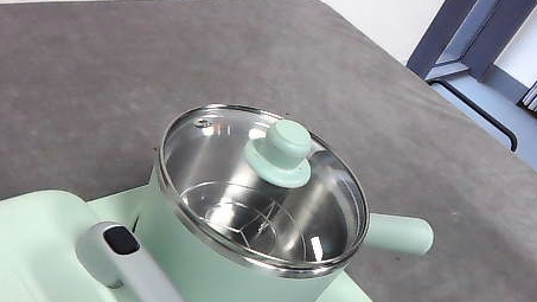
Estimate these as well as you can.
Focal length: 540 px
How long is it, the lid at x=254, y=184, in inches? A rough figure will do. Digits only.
6
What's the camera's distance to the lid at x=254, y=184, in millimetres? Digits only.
375
